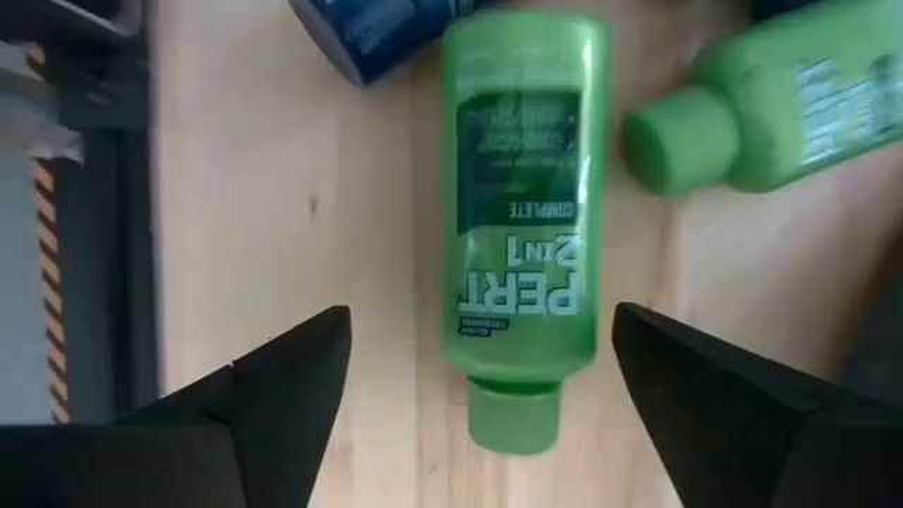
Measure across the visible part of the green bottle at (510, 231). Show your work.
Physical size: about 3.4 cm
Endpoints: (441, 231), (598, 233)
Size in the image = sqrt((598 - 441)^2 + (233 - 231)^2) = 157 px
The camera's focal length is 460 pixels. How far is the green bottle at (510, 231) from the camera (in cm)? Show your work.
Distance = focal length * physical size / size in the image = 460 * 3.4 / 157 = 10.0 cm
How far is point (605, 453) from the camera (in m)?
0.12
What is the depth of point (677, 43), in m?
0.12
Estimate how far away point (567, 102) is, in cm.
9.2
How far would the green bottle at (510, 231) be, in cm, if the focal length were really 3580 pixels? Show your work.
Distance = focal length * physical size / size in the image = 3580 * 3.4 / 157 = 77.5 cm
